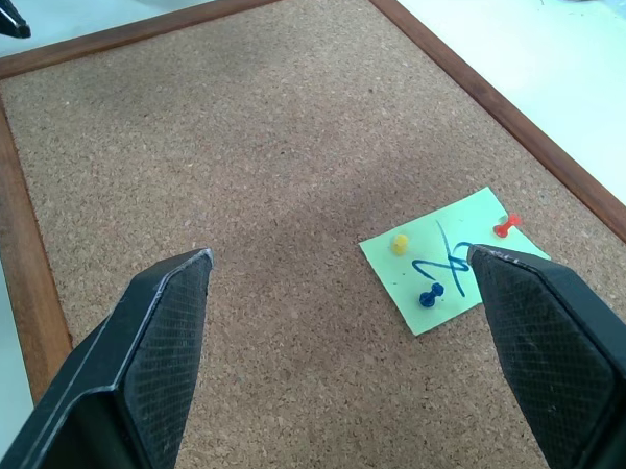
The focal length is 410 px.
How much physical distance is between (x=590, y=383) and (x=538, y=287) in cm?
1.8

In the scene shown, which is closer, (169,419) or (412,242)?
(169,419)

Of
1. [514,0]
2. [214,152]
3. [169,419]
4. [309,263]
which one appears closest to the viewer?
[169,419]

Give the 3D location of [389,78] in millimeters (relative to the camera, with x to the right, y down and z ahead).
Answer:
(51, -104, 272)

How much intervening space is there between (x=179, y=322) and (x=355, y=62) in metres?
0.25

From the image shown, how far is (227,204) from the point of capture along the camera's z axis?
0.703 feet

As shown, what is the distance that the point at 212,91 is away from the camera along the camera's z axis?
0.26 meters

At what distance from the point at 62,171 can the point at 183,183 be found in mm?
67

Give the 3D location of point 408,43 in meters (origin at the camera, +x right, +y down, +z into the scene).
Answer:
(0.068, -0.138, 0.294)

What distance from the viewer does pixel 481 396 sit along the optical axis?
0.17m

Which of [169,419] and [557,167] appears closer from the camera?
[169,419]

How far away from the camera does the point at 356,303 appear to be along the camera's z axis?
0.623 feet

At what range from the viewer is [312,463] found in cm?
15.6

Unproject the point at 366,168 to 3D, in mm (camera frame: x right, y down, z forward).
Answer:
(30, -37, 232)

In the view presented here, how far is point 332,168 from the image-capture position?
231 mm

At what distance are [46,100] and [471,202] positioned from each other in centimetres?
25.8

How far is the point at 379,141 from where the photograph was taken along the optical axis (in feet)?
0.80

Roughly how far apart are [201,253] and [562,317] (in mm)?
73

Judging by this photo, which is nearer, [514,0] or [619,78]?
[619,78]

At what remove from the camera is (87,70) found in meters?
0.26

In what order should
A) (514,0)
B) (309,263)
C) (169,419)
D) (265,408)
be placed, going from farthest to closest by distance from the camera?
(514,0) → (309,263) → (265,408) → (169,419)

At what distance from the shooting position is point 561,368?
0.07 metres

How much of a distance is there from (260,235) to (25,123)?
0.522ft
